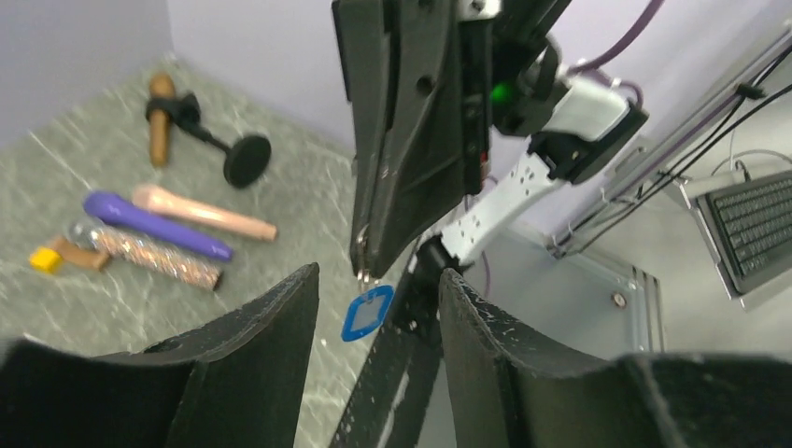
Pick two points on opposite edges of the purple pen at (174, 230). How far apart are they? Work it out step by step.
True size ≈ 23.1 cm
Edges: (85, 200), (231, 249)
Size in the image = √((231 − 85)² + (249 − 200)²) = 154 px
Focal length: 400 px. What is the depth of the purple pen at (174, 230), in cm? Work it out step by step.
Distance = focal length × true size ÷ size in the image = 400 × 23.1 ÷ 154 = 60.0 cm
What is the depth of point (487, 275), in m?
0.829
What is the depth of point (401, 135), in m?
0.169
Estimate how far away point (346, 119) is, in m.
0.919
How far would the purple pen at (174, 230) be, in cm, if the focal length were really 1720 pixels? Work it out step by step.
Distance = focal length × true size ÷ size in the image = 1720 × 23.1 ÷ 154 = 258.0 cm
